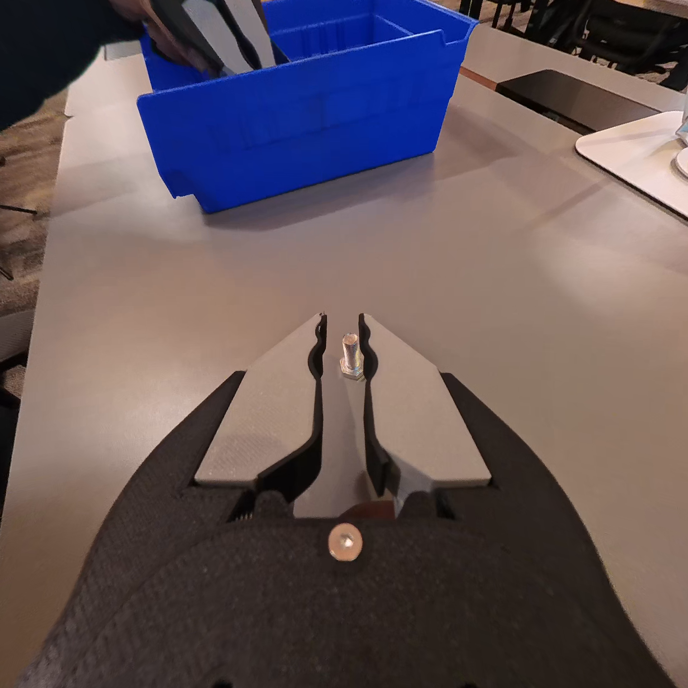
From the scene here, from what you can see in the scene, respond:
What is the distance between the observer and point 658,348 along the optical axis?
0.623ft

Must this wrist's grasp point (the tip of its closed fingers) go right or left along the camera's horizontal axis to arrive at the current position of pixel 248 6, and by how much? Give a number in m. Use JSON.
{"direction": "left", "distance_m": 0.081}

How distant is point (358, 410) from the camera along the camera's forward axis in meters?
0.18

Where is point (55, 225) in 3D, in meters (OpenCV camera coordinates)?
(-0.306, -0.125, 0.306)

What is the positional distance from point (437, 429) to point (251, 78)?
27.8 cm

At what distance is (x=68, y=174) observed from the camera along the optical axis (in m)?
0.36

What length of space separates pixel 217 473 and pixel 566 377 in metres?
0.21

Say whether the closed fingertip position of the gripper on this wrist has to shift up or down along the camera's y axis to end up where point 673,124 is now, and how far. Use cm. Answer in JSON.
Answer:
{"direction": "up", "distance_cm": 23.0}

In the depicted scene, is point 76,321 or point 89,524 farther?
point 76,321

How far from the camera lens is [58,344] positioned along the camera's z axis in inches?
8.80

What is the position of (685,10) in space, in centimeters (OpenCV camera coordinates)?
(23.6, -23.0, 19.9)

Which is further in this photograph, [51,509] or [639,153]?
[639,153]

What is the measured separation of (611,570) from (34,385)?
361 millimetres

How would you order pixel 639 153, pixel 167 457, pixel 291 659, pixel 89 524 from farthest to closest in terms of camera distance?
pixel 639 153 > pixel 89 524 > pixel 167 457 > pixel 291 659

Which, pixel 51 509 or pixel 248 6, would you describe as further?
pixel 248 6

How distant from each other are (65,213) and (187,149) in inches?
7.55

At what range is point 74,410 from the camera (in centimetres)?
19.4

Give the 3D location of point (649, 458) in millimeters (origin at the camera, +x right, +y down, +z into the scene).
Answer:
(166, 63, 157)

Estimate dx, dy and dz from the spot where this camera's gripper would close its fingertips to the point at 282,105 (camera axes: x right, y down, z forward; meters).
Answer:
(-0.051, -0.182, 0.085)

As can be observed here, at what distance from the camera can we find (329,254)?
0.841 feet

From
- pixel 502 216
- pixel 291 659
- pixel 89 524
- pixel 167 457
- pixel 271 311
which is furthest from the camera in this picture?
pixel 502 216

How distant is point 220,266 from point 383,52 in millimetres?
219

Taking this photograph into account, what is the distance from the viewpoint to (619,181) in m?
0.28

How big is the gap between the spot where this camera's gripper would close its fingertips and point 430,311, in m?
0.09

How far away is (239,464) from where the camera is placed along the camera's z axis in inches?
2.61

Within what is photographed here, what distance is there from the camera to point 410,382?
0.09 meters

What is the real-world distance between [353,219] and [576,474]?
25.6 centimetres
